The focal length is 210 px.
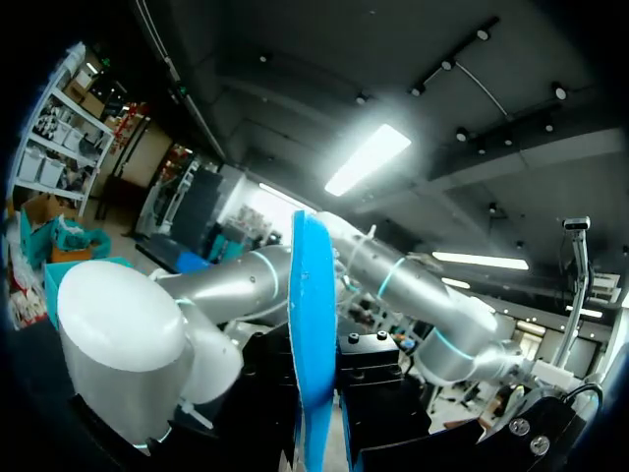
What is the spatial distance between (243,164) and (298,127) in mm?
1834

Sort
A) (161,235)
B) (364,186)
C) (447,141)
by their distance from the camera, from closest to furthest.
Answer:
(161,235), (447,141), (364,186)

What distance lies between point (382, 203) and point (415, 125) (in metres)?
1.714

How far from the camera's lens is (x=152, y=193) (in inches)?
116.57

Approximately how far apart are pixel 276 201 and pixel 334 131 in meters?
2.153

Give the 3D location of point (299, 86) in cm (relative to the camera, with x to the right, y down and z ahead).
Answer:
(-26.3, -199.9, 212.4)

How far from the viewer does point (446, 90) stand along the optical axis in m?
1.291

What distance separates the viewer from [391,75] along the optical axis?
1.470m

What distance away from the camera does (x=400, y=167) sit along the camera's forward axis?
106.12 inches

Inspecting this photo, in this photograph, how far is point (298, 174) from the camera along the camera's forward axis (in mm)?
4320

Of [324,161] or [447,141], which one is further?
[324,161]

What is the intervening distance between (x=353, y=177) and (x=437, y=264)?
342.2cm

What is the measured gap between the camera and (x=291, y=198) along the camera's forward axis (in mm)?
4353

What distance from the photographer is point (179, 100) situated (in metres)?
2.331

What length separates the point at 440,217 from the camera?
3133 mm

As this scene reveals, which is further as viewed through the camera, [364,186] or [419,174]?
[364,186]

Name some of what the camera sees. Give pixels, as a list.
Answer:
- insole (313,344)

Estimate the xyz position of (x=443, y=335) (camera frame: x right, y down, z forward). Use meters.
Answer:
(0.239, 0.182, 0.318)
